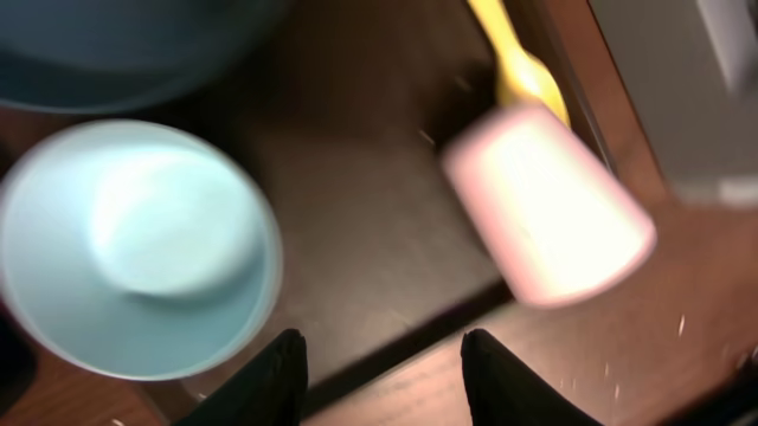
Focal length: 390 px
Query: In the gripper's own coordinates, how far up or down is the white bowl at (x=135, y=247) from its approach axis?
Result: down: 35 millimeters
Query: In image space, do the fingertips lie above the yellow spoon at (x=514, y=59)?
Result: no
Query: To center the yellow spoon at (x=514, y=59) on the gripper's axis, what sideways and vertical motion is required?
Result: right: 73 millimeters, then up: 56 millimeters
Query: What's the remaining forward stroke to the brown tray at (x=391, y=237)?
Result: 127 millimeters
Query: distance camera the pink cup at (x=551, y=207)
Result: 173 millimeters
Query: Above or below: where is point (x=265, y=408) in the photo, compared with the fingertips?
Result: below
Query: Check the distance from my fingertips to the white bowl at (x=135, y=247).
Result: 172 millimeters
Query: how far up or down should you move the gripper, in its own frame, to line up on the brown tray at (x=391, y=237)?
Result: down: 40 millimeters
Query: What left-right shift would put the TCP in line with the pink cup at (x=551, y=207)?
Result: right: 77 millimeters
